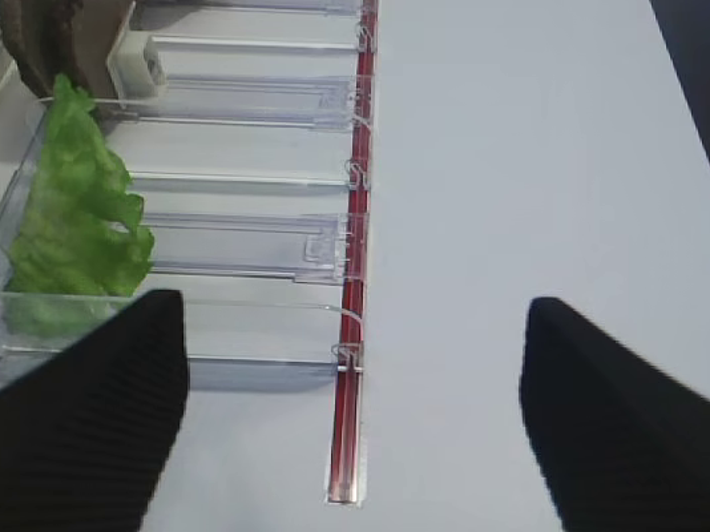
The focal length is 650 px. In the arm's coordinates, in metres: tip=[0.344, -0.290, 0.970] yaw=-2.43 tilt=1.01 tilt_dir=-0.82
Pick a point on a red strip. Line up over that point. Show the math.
Red strip: at (347, 411)
Where the gripper would land: (380, 509)
Gap right in the picture ≈ -0.014 m
Gap up in the picture ≈ 0.039 m
Picture right, in the arm's axes = (cos(yaw), sin(yaw)) = (cos(-2.43), sin(-2.43)) = (-0.757, -0.653)
Picture up, in the arm's axes = (-sin(yaw), cos(yaw)) = (0.653, -0.757)
Move = gap right * picture right + gap up * picture up = -0.014 * (-0.757, -0.653) + 0.039 * (0.653, -0.757) = (0.036, -0.020) m
Target = tip + move = (0.344, -0.290) + (0.036, -0.020) = (0.380, -0.310) m
Distance to move = sqrt(0.036^2 + (-0.020)^2) = 0.041 m
Lined up already (within 0.02 m)? 0.041 >= 0.02, so no
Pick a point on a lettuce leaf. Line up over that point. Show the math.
Lettuce leaf: at (84, 242)
Where the gripper would land: (380, 509)
Gap right in the picture ≈ -0.123 m
Gap up in the picture ≈ 0.093 m
Picture right, in the arm's axes = (cos(yaw), sin(yaw)) = (cos(-2.43), sin(-2.43)) = (-0.757, -0.653)
Picture up, in the arm's axes = (-sin(yaw), cos(yaw)) = (0.653, -0.757)
Move = gap right * picture right + gap up * picture up = -0.123 * (-0.757, -0.653) + 0.093 * (0.653, -0.757) = (0.154, 0.010) m
Target = tip + move = (0.344, -0.290) + (0.154, 0.010) = (0.498, -0.280) m
Distance to move = sqrt(0.154^2 + 0.010^2) = 0.154 m
Lined up already (within 0.02 m)? 0.154 >= 0.02, so no
